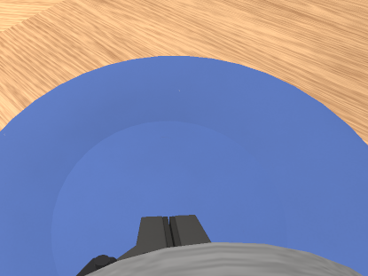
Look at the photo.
depth to the plate located at (163, 164) - 15.0 centimeters
the spot at (38, 88) to the spot at (85, 156) depth separation - 3.8 centimeters
range to the spot at (359, 168) - 13.7 centimeters
range to the spot at (29, 6) - 26.2 centimeters
depth difference (the spot at (174, 87) farther than the spot at (28, 237)) - 5.4 centimeters
